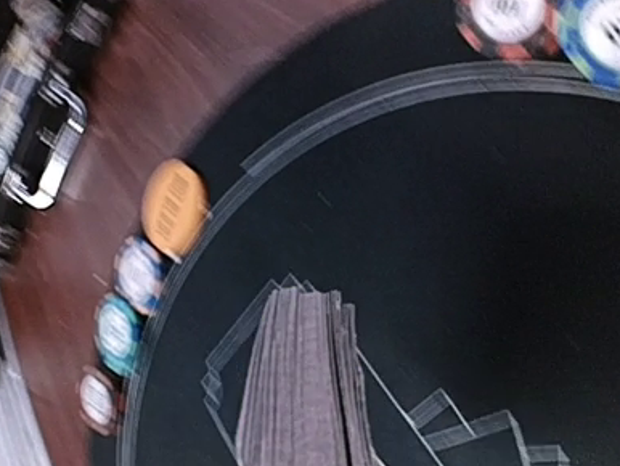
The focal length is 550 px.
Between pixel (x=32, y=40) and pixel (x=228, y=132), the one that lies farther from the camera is pixel (x=32, y=40).
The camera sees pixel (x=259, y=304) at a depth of 24.4 cm.
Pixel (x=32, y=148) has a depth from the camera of 41.4 cm.
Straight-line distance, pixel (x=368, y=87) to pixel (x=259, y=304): 10.6 cm.
